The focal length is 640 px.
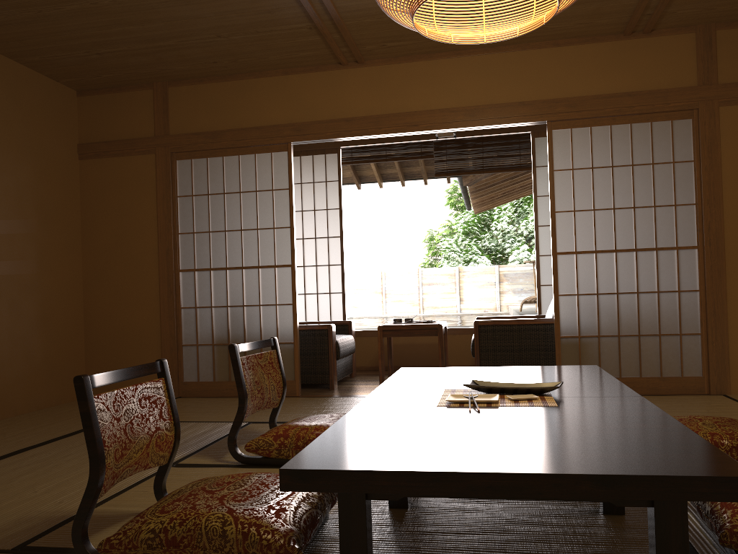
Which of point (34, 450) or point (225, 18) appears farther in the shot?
point (225, 18)

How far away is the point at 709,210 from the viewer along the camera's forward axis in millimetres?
4307

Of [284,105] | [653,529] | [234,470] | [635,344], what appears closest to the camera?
[653,529]

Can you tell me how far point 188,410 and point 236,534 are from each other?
2.88 meters

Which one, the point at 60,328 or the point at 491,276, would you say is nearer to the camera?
the point at 60,328

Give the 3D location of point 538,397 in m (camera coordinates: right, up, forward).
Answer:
(0.59, -0.37, 2.23)

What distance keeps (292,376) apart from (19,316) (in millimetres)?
3702

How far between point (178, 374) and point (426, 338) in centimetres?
246

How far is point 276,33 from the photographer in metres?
4.23

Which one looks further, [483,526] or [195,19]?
[195,19]

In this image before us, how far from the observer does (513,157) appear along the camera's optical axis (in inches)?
247

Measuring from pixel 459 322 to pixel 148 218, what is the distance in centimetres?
499

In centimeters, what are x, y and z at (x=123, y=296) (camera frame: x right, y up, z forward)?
(-197, -6, 513)

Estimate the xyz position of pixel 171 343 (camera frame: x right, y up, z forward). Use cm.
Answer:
(-156, -42, 504)

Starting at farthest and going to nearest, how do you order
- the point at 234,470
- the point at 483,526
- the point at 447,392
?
the point at 234,470, the point at 447,392, the point at 483,526

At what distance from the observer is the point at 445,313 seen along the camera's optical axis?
12.3m

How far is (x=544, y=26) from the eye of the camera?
4.26 meters

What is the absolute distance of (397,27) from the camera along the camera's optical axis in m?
4.19

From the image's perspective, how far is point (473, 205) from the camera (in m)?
10.5

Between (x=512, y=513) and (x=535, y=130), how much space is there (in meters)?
4.76

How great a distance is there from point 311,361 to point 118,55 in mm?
2677

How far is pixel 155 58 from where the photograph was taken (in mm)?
4591

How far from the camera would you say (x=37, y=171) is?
186 inches
